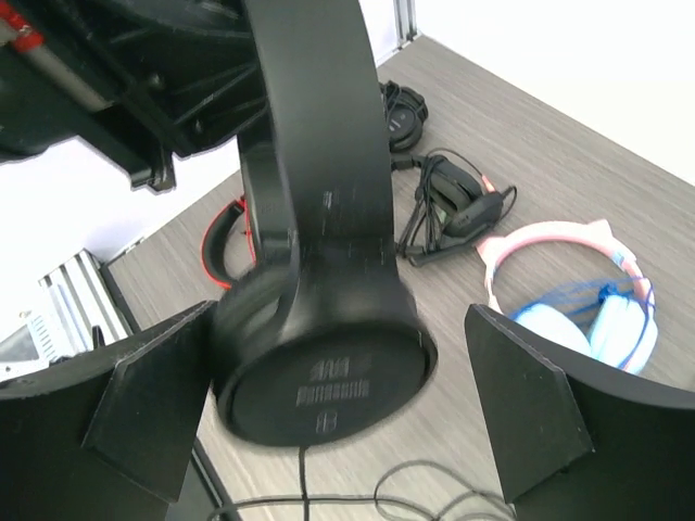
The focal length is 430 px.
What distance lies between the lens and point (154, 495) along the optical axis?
0.326 ft

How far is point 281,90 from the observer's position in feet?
0.294

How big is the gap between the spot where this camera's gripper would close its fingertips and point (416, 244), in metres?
0.459

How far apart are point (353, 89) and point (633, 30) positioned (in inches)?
23.09

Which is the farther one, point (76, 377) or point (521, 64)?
point (521, 64)

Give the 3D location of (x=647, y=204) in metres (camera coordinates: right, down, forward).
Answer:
(0.394, -0.073, 0.556)

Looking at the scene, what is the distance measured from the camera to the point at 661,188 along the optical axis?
0.562 meters

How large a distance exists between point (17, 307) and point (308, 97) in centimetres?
81.8

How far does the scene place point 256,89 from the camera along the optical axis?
0.189m

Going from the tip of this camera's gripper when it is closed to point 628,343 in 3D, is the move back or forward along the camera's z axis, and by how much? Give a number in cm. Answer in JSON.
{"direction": "forward", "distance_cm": 27.0}

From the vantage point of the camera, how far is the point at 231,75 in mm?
176

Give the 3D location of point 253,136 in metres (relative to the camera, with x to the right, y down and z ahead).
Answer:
(-0.049, -0.064, 0.218)

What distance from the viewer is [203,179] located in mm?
742

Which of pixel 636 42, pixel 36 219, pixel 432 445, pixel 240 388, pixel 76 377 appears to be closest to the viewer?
pixel 76 377

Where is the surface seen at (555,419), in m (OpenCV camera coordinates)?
(0.041, 0.032, 0.085)

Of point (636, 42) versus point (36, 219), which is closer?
point (636, 42)

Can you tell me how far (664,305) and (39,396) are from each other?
0.602 metres

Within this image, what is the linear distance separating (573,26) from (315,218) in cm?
63.6

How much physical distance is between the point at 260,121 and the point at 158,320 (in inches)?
20.13

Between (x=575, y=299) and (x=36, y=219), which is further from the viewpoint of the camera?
(x=36, y=219)

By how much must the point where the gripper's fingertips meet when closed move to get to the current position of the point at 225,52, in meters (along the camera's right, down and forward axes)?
(-0.045, -0.099, 0.015)

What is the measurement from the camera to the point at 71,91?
138mm

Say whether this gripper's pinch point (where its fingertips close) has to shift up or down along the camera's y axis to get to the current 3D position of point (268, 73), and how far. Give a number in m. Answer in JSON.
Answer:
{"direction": "up", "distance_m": 0.057}

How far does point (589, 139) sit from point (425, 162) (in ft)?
0.833

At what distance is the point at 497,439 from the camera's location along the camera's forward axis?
11.8 cm

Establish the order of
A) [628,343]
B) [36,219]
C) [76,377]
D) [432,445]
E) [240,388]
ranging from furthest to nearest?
[36,219] > [432,445] > [628,343] > [240,388] > [76,377]

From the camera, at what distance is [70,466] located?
70 millimetres
